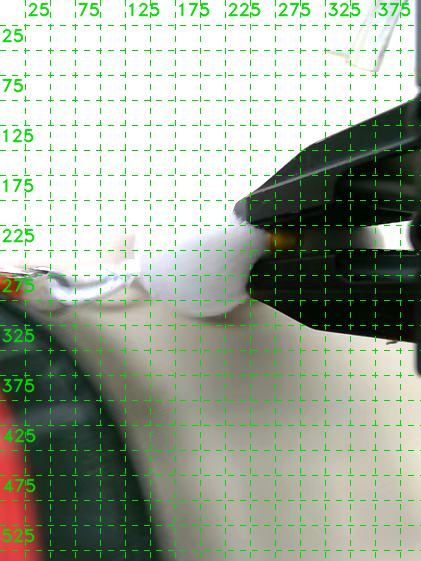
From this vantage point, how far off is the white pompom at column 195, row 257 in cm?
7.7

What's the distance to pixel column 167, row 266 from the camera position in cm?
8.0

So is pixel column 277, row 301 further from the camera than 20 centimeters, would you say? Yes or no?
No.

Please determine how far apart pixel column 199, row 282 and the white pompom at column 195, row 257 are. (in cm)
0.6

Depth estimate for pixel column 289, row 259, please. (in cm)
6.8

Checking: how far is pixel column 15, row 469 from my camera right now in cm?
7.4

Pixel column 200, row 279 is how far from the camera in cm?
7.9

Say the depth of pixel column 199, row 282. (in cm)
8.0

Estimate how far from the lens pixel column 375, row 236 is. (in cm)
7.5

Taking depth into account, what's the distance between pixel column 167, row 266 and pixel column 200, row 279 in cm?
0.8

